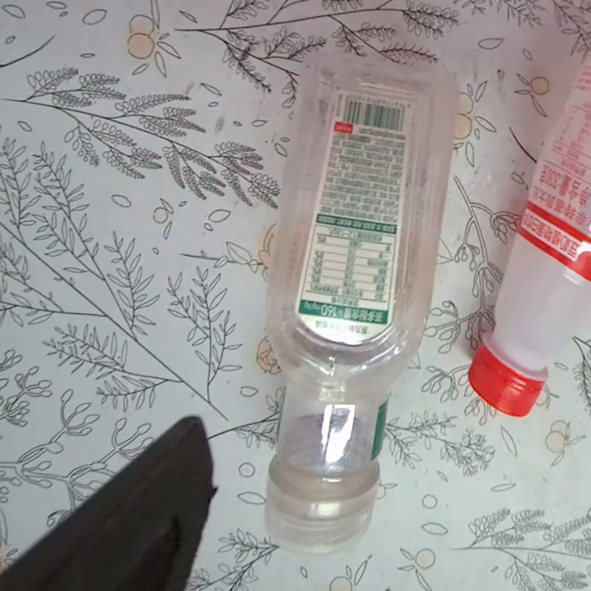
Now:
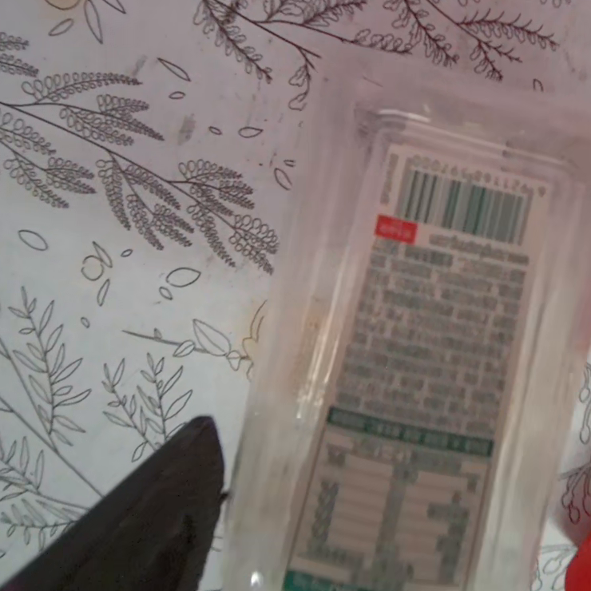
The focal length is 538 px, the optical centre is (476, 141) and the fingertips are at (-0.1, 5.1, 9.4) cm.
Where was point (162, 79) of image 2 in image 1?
[204, 95]
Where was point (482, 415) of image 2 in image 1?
[390, 213]
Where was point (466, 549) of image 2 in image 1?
[388, 282]
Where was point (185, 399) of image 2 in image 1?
[222, 295]
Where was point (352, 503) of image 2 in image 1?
[331, 261]
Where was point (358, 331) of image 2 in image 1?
[329, 176]
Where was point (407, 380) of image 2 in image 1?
[353, 197]
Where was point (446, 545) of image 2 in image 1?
[377, 280]
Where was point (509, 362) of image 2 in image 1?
[401, 186]
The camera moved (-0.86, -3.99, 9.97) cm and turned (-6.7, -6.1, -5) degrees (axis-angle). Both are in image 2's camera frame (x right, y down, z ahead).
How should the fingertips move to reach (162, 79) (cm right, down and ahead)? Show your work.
Same point in image 1: (204, 95)
Lens distortion: small
Corrected for the turn = (204, 95) rotated by (6.7, 6.1, 5) degrees = (276, 14)
Shift in x = 276 - 162 = 114 px
Pixels from centre = 276 - 476 = -200 px
Depth = (focal length * move right - pixels from centre * move ahead) / shift = (538 * (-0.86) - (-200) * 9.97) / 114 = (-462.68 - (-1994)) / 114 = 1531.32 / 114 = 13.4 cm
Right of the camera = (x - centre x) * depth / focal length = (162 - 476) * 13.4 / 538 = -7.8 cm
Down from the camera = (y - centre y) * depth / focal length = (79 - 141) * 13.4 / 538 = -1.5 cm
Offset = (right, down, depth) - fingertips = (-7.8, -1.5, 13.4) - (-0.1, 5.1, 9.4) = (-7.7, -6.6, 4.0) cm
Would closing now pinch that exact spot? no
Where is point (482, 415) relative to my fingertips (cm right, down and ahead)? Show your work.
Same point in image 1: (390, 213)
Lens distortion: small
Corrected for the turn = (390, 213) rotated by (6.7, 6.1, 5) degrees = (445, 144)
Shift in y = 144 - 415 = -271 px
Pixels from centre = 144 - 141 = 3 px
Depth = (focal length * move down - pixels from centre * move ahead) / shift = (538 * (-3.99) - 3 * 9.97) / (-271) = (-2146.62 - 29.91) / (-271) = -2176.53 / (-271) = 8.0 cm
Right of the camera ≈ 0.1 cm
Down from the camera ≈ 3.8 cm
Offset = (right, down, depth) - fingertips = (0.1, 3.8, 8.0) - (-0.1, 5.1, 9.4) = (0.2, -1.3, -1.4) cm
Would closing now pinch that exact spot? maybe
